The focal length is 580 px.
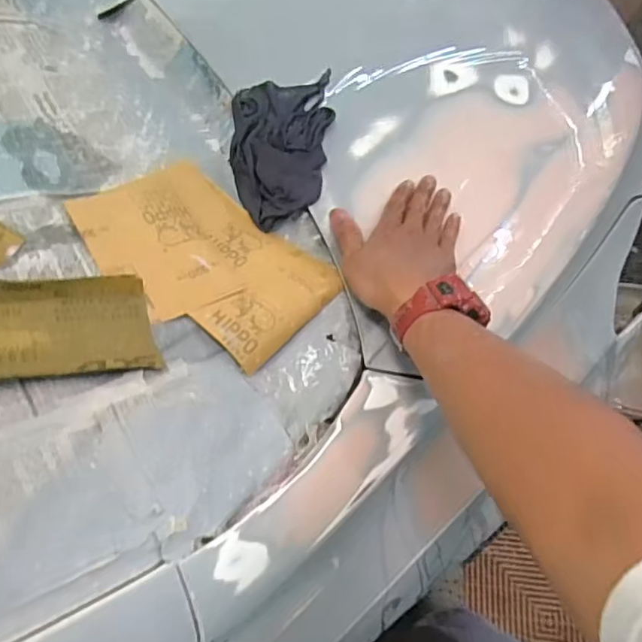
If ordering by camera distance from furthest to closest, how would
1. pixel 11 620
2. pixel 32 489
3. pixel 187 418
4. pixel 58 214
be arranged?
pixel 58 214 → pixel 187 418 → pixel 32 489 → pixel 11 620

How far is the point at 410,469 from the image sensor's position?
533 millimetres

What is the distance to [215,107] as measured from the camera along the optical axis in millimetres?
656

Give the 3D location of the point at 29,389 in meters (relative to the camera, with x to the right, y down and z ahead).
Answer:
(-0.207, 0.048, 0.409)

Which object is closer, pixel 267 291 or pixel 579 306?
pixel 267 291

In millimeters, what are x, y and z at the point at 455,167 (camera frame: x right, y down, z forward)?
(155, -177, 662)

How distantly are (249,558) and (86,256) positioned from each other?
28.3 centimetres

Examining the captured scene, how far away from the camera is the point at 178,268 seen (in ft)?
1.723

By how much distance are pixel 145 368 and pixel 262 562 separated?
0.174 meters

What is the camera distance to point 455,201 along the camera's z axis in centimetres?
62.9

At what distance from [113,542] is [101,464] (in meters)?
0.053

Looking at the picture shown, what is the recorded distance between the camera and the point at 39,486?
0.377 meters

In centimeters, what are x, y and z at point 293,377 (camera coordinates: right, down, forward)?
(-2.5, 5.1, 51.9)

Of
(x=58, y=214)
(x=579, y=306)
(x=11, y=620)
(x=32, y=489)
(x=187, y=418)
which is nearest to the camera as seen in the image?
(x=11, y=620)

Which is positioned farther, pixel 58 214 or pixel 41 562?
pixel 58 214

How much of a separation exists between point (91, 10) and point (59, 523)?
605mm

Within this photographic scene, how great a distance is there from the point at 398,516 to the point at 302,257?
268mm

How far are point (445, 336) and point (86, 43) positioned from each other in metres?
0.543

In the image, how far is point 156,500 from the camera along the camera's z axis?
412 mm

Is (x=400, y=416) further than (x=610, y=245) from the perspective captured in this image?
No

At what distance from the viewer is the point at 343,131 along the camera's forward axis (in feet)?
2.087

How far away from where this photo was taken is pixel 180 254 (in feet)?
1.753

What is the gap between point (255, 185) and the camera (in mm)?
593
